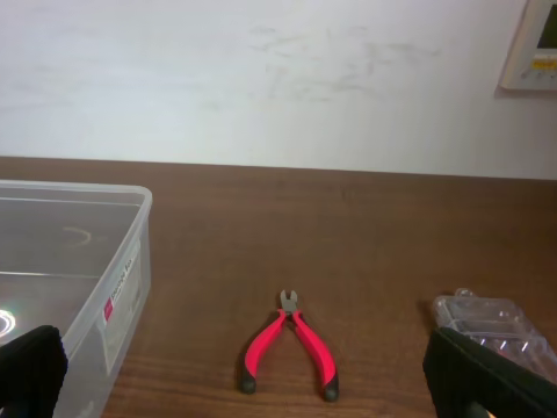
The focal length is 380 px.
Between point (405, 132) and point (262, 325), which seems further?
point (405, 132)

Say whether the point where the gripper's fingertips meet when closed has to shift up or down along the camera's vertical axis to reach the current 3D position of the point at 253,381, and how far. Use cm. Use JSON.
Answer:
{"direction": "down", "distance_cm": 9.0}

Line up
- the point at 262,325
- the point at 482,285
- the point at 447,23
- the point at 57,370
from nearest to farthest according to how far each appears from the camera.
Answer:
the point at 57,370
the point at 262,325
the point at 482,285
the point at 447,23

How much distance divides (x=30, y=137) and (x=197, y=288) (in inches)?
17.94

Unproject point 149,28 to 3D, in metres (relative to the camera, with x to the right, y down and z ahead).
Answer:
(-0.189, -0.264, 0.532)

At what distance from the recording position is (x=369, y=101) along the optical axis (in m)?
0.60

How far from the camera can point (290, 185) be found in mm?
573

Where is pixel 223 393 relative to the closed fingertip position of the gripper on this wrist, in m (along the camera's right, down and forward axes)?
(-0.031, 0.098, 0.173)

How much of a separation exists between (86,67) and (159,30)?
130 millimetres

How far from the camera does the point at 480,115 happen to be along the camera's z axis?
0.62 m

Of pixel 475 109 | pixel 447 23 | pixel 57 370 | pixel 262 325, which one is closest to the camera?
pixel 57 370

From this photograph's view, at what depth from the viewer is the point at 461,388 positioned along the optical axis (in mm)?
84

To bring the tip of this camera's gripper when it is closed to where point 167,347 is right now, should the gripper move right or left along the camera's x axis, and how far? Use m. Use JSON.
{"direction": "left", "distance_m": 0.081}

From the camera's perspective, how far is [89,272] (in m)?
0.35

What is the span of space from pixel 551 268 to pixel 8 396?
504 millimetres

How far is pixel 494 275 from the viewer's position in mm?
413

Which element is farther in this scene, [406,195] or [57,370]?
[406,195]

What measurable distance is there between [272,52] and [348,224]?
279 millimetres

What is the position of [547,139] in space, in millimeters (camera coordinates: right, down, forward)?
(427, -111, 639)

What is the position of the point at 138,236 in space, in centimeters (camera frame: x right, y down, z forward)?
(-10.4, 2.0, 27.2)

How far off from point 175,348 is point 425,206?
0.40 metres

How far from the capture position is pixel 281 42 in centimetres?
55.2

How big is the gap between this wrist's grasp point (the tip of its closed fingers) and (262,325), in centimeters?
24.2

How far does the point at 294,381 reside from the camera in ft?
0.93

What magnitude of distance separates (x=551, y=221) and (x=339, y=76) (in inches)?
13.69

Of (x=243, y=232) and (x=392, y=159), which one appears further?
(x=392, y=159)

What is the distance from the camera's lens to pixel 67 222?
0.33 meters
